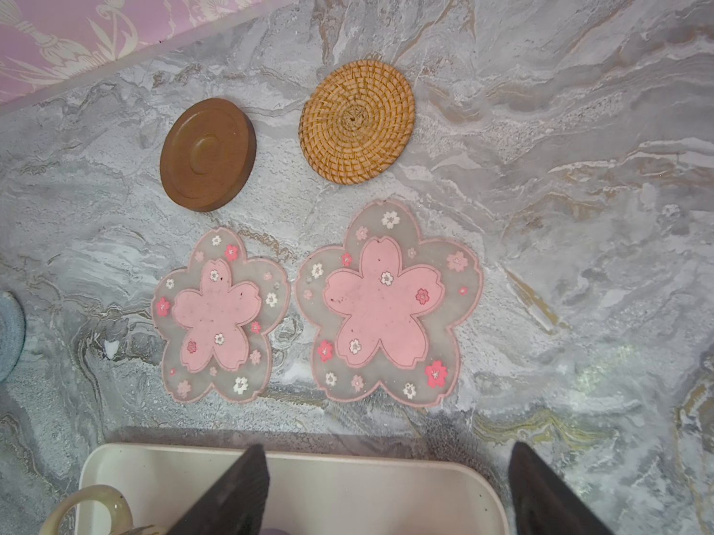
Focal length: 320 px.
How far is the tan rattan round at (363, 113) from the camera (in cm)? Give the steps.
Actual size ≈ 10.6 cm
Edges: (317, 171), (398, 71)
Apparent size = √((398 - 317)² + (171 - 71)²) = 129 px
Depth = focal length · actual size / apparent size = 320 · 10.6 / 129 = 26.3 cm
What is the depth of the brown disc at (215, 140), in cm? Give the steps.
Actual size ≈ 10.7 cm
Edges: (180, 205), (235, 105)
Apparent size = √((235 - 180)² + (205 - 105)²) = 114 px
Depth = focal length · actual size / apparent size = 320 · 10.7 / 114 = 30.0 cm
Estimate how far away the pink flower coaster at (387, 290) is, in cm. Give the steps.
Actual size ≈ 13.9 cm
Edges: (296, 281), (455, 325)
Apparent size = √((455 - 296)² + (325 - 281)²) = 165 px
Depth = focal length · actual size / apparent size = 320 · 13.9 / 165 = 27.0 cm
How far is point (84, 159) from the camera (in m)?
0.389
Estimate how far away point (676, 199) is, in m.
0.210
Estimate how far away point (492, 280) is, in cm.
23.6
